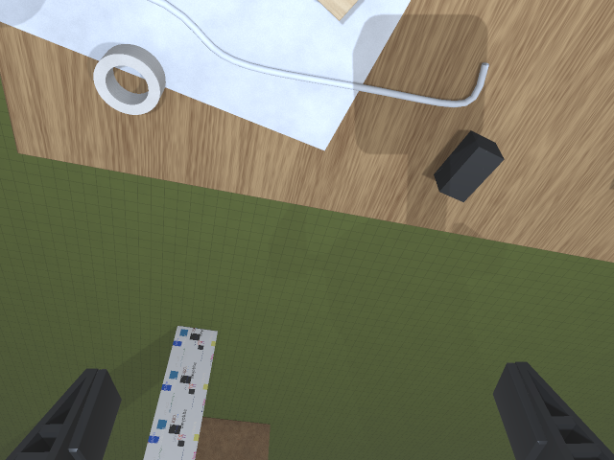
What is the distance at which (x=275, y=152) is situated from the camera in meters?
0.42

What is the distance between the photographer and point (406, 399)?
2342mm

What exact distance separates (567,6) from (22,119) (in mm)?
440

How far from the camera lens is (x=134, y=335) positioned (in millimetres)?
1985

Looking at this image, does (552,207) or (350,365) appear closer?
(552,207)

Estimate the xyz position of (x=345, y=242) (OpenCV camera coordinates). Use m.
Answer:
(0.133, 0.044, 1.598)

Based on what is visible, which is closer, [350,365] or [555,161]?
[555,161]

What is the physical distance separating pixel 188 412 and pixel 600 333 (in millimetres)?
1689

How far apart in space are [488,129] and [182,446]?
5.132 ft

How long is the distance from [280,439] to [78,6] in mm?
2712

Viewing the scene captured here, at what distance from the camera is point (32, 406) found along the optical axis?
2.43m

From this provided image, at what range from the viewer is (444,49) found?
35.5 centimetres

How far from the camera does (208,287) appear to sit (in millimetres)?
1766

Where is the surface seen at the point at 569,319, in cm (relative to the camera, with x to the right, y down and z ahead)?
(106.2, 36.3, 188.2)

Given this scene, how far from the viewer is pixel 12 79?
14.71 inches

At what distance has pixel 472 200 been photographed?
0.46 meters

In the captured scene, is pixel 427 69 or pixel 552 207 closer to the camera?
pixel 427 69
